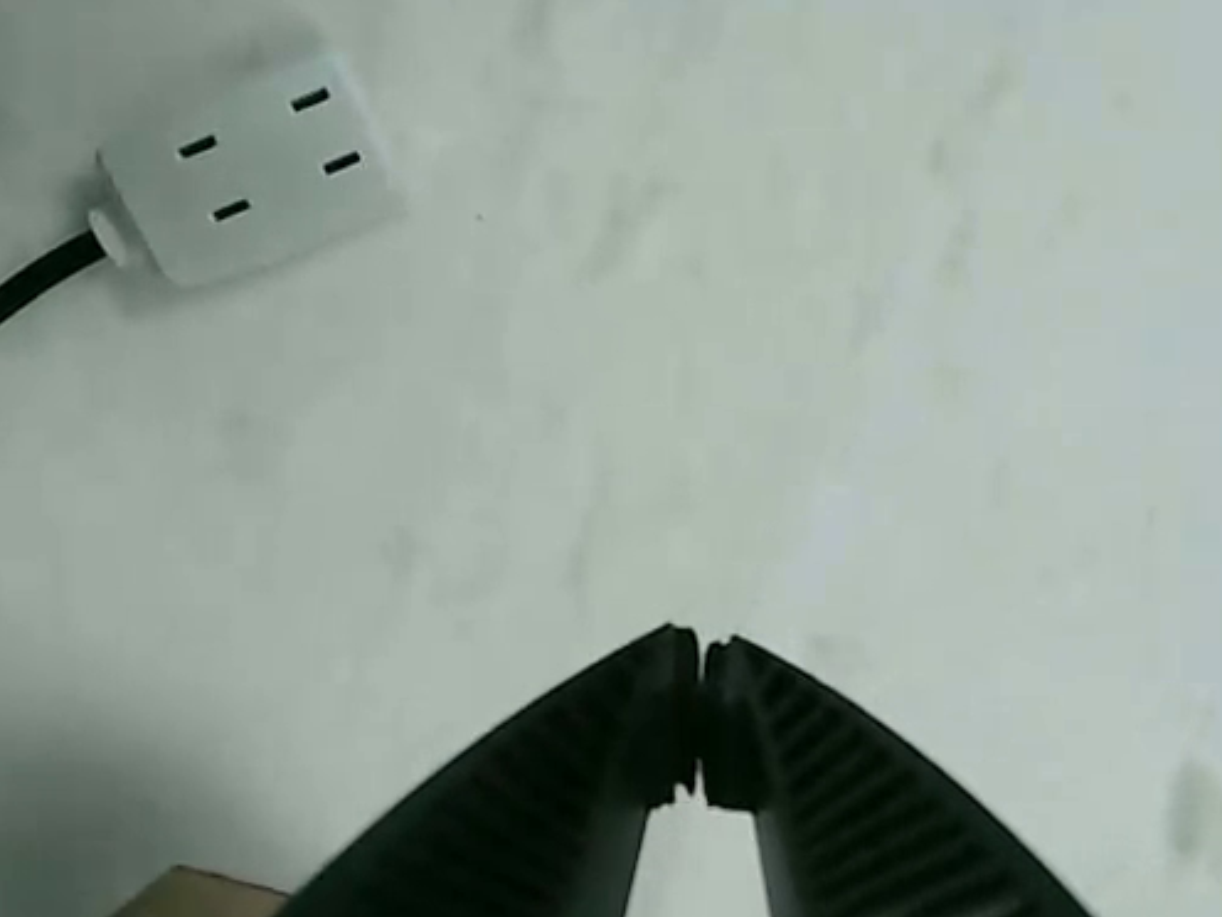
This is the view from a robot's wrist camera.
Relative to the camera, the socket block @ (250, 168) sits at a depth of 20 cm.
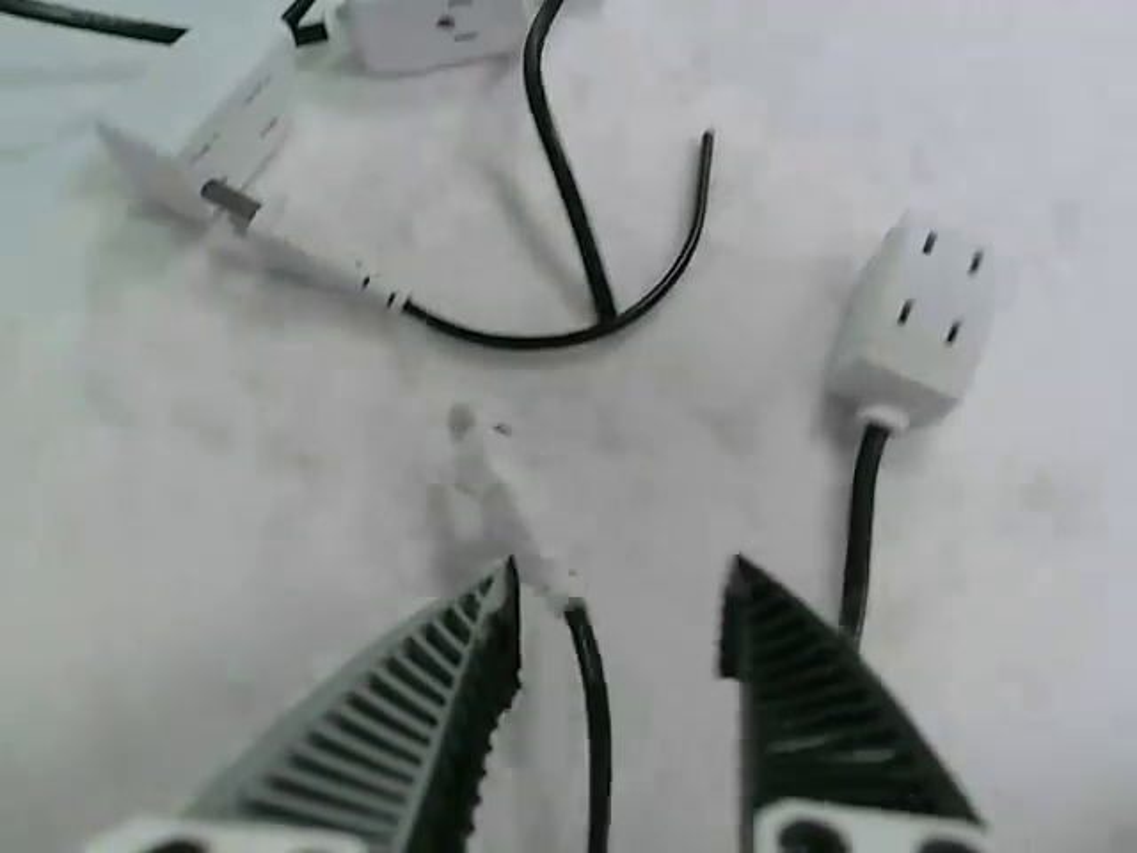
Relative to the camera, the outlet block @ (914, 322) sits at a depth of 19 cm.
